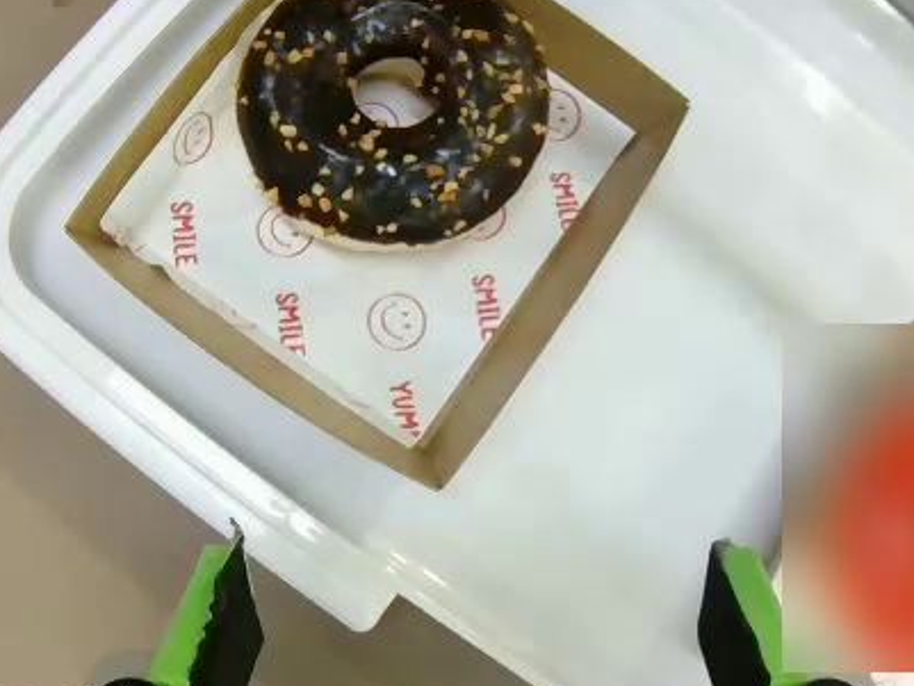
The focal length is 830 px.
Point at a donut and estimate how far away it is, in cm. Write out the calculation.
Position in the image: (352, 178)
Edge pixels: (238, 103), (548, 103)
Size in the image = 548 - 238 = 310 px
Physical size ≈ 9.0 cm
Distance = focal length * physical size / size in the image = 830 * 9.0 / 310 = 24.1 cm
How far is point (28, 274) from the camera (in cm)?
22.2
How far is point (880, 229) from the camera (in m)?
0.278
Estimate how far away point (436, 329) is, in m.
0.250
